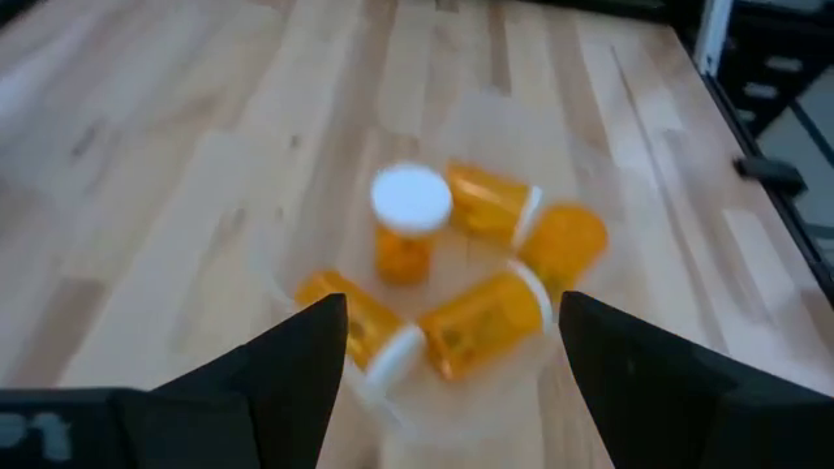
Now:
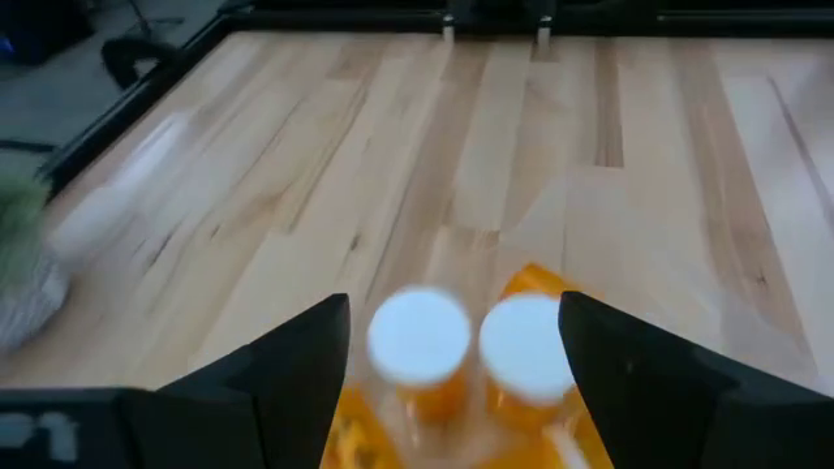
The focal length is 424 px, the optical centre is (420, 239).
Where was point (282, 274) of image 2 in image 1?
[227, 164]
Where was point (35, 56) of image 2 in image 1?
out of view
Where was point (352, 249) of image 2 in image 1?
[293, 146]
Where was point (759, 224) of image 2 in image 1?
[600, 139]
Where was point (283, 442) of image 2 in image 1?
on the gripper
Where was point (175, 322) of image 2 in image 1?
[121, 203]
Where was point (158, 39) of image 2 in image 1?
out of view
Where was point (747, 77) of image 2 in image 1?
[596, 41]
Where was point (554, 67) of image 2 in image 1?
[456, 16]
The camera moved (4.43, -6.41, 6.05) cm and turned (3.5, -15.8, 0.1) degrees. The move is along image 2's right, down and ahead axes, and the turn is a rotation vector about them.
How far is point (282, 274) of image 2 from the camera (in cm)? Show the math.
In image 1: (227, 164)
Lens distortion: small
Corrected for the turn = (227, 164) rotated by (-3.5, 15.8, -0.1) degrees = (356, 196)
Disparity in y = 196 − 274 = -78 px
Pixels from centre = 196 − 239 = -43 px
Depth = (focal length × move down − pixels from centre × move ahead) / disparity = (424 × (-6.41) − (-43) × 6.05) / (-78) = (-2717.84 − (-260.15)) / (-78) = -2457.69 / (-78) = 31.5 cm
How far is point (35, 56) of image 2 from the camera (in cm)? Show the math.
In image 1: out of view, so can't triangulate
Estimated depth ≈ 211.7 cm
